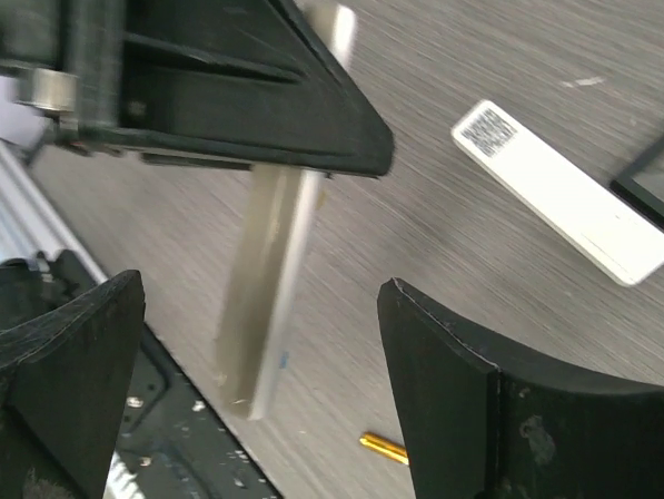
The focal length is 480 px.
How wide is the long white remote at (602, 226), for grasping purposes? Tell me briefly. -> The long white remote at (602, 226) is roughly 3.7 centimetres across.
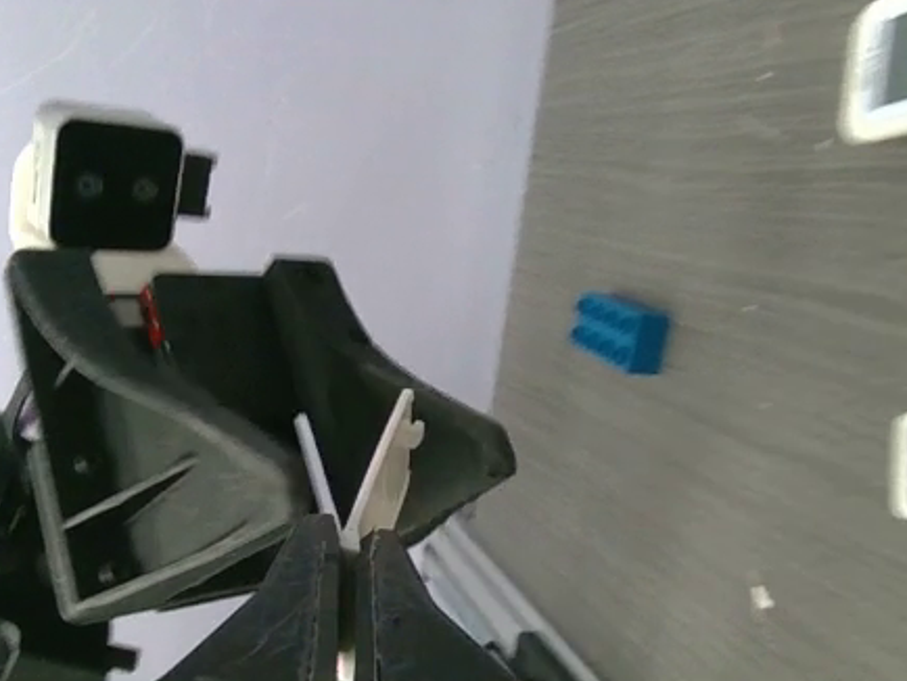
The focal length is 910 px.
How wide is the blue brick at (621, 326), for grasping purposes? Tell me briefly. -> The blue brick at (621, 326) is roughly 3.4 centimetres across.
